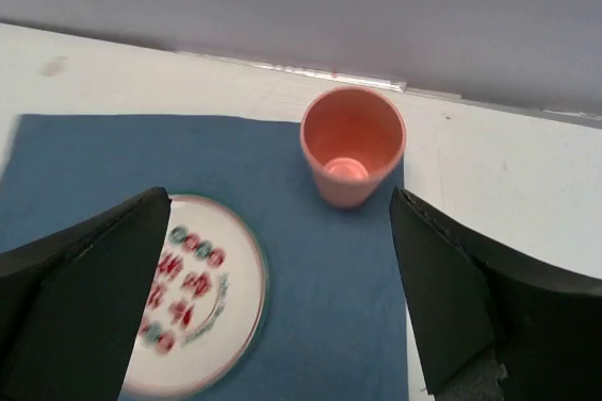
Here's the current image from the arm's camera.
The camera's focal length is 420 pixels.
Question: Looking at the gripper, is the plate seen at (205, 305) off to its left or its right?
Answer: Should be left.

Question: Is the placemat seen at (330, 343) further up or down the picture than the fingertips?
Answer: The placemat seen at (330, 343) is further down in the picture.

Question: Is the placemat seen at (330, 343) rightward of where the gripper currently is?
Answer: yes

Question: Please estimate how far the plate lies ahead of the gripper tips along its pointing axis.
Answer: Around 6.4cm to go.

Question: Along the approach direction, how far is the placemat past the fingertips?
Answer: 3.0cm or so.

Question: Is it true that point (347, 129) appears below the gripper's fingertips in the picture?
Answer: No.

